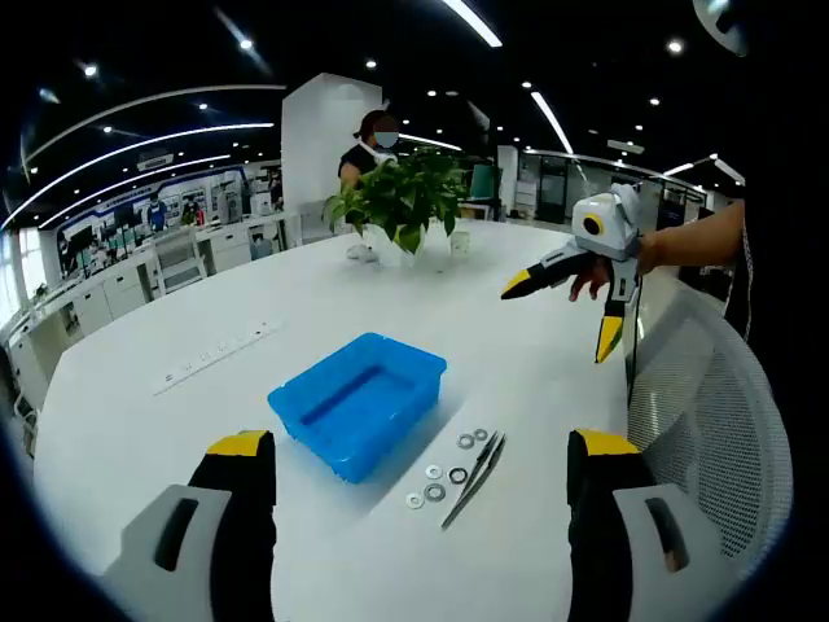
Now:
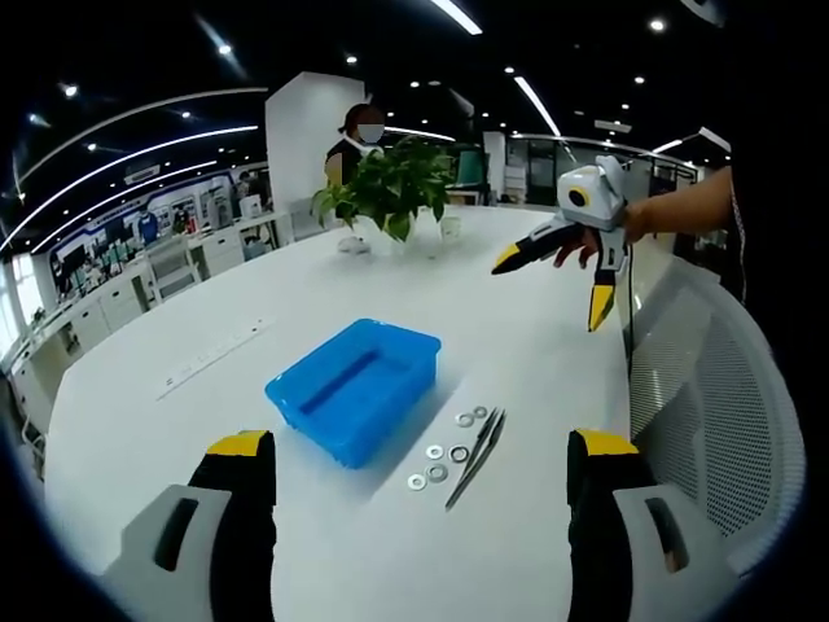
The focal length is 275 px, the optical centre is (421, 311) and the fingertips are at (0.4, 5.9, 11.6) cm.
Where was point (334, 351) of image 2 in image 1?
[339, 364]
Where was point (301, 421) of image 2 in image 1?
[301, 432]
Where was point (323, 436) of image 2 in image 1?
[323, 449]
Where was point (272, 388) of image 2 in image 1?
[275, 396]
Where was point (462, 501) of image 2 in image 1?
[458, 521]
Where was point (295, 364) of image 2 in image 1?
[300, 375]
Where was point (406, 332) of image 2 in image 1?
[412, 350]
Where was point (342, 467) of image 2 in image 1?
[341, 480]
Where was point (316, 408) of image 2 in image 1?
[317, 420]
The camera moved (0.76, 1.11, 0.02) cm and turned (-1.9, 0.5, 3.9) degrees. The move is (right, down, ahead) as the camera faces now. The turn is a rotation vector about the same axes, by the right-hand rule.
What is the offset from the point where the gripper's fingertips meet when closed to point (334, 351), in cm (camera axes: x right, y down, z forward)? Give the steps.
Match in image 1: (339, 364)
Lens distortion: small
Without the rotation = (339, 364) rotated by (1.9, -0.5, -3.9) degrees = (340, 360)
Shift in y = 360 − 351 = 9 px, too small to triangulate
Depth by eye ≈ 32.0 cm
Right of the camera ≈ -10.5 cm
Down from the camera ≈ 4.9 cm
Offset = (right, down, depth) − fingertips = (-10.5, 4.9, 32.0) − (0.4, 5.9, 11.6) = (-10.9, -1.0, 20.4) cm
Between the fingers? no
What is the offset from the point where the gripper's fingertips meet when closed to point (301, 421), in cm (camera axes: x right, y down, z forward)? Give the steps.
Match in image 1: (301, 432)
Lens distortion: too large to triangulate
Depth by eye ≈ 20.7 cm
Right of the camera ≈ -10.4 cm
Down from the camera ≈ 9.5 cm
Offset = (right, down, depth) − fingertips = (-10.4, 9.5, 20.7) − (0.4, 5.9, 11.6) = (-10.8, 3.6, 9.1) cm
Between the fingers? no
